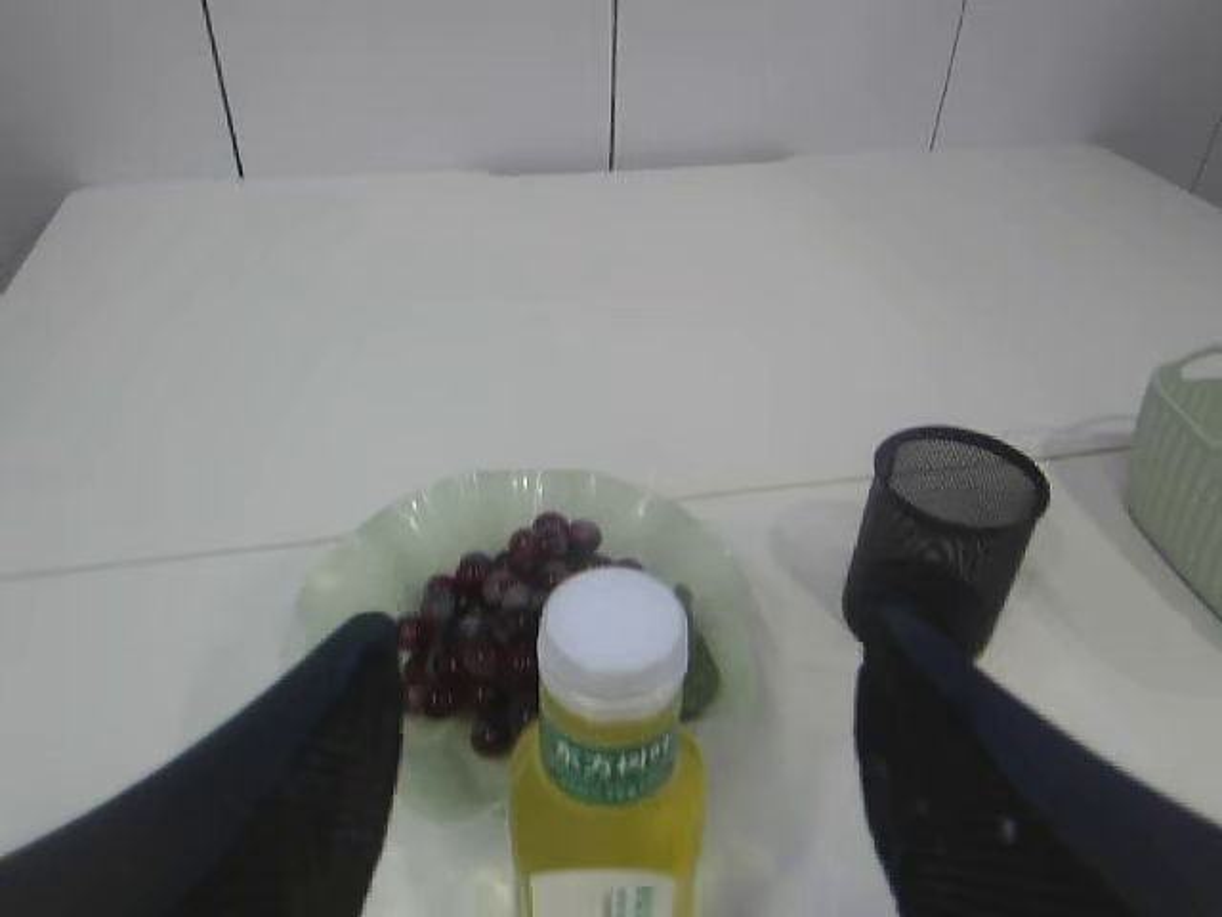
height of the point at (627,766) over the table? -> about 0.164m
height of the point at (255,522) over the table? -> about 0.000m
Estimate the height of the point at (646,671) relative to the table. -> about 0.200m
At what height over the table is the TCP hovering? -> about 0.295m
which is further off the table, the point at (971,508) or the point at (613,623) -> the point at (613,623)
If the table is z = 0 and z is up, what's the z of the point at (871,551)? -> about 0.057m
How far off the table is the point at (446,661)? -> about 0.037m
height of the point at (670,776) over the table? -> about 0.148m
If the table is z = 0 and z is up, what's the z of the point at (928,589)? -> about 0.058m
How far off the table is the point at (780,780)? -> about 0.000m
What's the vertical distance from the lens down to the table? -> about 0.392m
